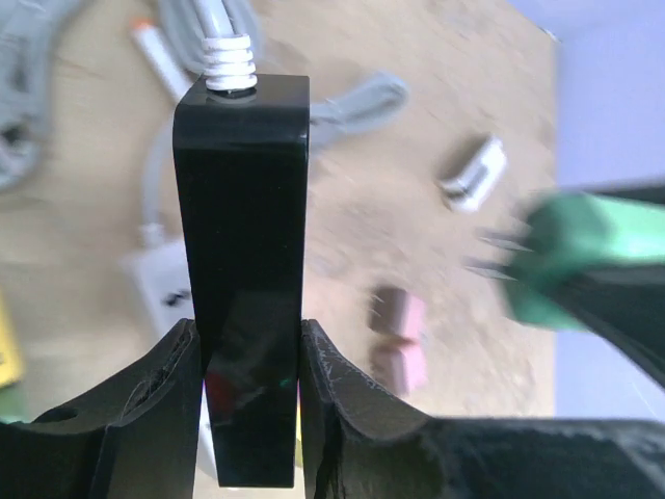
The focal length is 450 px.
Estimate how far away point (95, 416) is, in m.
0.070
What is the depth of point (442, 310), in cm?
47.3
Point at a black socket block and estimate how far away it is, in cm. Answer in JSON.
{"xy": [243, 208], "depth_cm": 10.8}
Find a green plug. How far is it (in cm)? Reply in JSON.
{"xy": [604, 244], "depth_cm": 12.2}
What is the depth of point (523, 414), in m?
0.591
